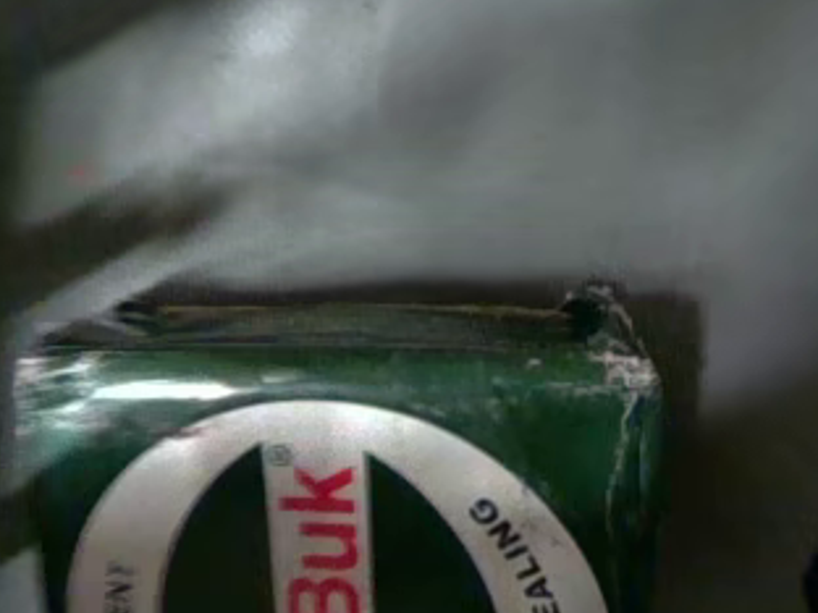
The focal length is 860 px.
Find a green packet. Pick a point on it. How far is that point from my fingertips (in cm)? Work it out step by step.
Where the fingertips would meet: pixel (375, 572), depth: about 9.5 cm
Green packet: pixel (344, 493), depth: about 8.1 cm
Forward = object depth - fingertip depth = 8.1 - 9.5 = -1.4 cm
Right of the fingertips: about -0.3 cm
Down from the fingertips: about -1.3 cm
Straight-line distance = sqrt(forward^2 + right^2 + down^2) = sqrt((-1.4)^2 + (-0.3)^2 + (-1.3)^2) = 1.9 cm
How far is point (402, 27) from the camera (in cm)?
9.6
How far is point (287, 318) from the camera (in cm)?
9.7
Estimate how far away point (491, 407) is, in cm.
7.8
